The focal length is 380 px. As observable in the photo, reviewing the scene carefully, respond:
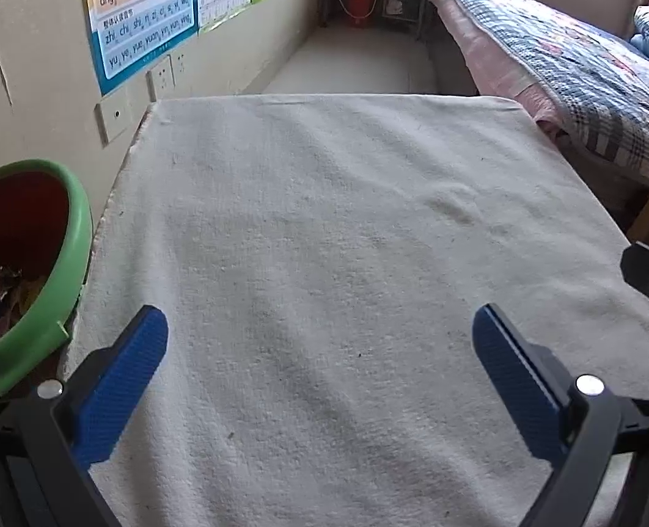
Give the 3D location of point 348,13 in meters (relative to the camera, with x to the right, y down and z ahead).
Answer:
(0.157, -1.555, 1.974)

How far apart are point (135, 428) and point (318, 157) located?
0.969 feet

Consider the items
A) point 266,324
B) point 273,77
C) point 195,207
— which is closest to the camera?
point 266,324

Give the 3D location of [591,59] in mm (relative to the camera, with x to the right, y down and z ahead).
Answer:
(782, -546, 757)

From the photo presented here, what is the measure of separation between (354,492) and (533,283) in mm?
218

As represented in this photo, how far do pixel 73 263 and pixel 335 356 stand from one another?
195 mm

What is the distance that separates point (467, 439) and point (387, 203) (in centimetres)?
21.3

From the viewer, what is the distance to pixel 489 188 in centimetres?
36.0

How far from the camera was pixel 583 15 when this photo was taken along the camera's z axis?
1.807 m

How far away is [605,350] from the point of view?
24.1cm

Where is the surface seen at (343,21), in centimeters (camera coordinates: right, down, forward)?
(12.8, -152.9, 203.6)

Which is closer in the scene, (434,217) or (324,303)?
(324,303)

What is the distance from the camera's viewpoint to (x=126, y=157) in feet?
1.119

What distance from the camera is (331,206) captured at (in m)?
0.325

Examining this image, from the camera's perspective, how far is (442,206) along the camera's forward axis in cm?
33.6

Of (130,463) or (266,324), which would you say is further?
(266,324)

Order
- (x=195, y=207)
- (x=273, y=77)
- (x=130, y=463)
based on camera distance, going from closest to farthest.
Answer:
(x=130, y=463), (x=195, y=207), (x=273, y=77)

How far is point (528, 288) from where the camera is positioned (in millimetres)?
280

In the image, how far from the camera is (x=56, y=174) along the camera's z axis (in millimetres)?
273

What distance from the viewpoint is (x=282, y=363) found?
0.231m

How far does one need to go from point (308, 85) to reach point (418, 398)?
58.16 inches

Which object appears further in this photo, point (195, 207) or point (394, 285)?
point (195, 207)

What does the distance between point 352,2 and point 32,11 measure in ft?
7.115
